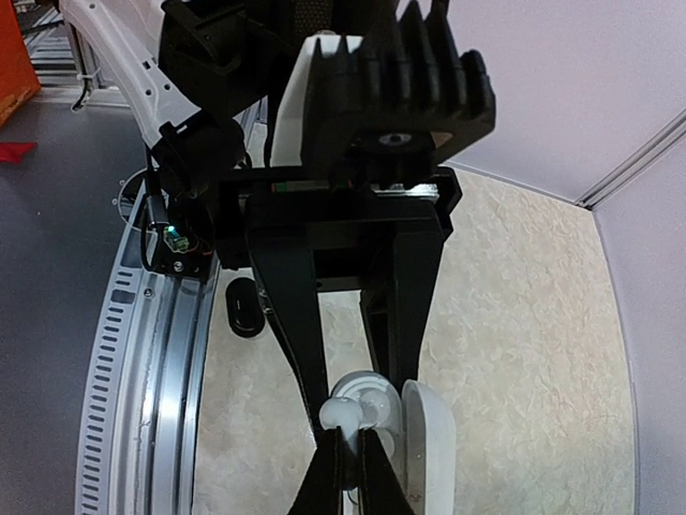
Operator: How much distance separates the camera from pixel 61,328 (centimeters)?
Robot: 32.0cm
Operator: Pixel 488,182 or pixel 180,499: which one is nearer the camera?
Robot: pixel 180,499
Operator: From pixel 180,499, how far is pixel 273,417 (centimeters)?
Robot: 13.6cm
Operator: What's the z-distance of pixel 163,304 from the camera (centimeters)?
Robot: 37.0cm
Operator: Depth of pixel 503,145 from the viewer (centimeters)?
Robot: 59.9cm
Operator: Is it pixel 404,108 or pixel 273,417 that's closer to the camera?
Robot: pixel 404,108
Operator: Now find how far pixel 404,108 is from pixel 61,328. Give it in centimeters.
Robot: 43.3cm
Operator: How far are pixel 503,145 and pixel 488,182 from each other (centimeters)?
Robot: 8.1cm
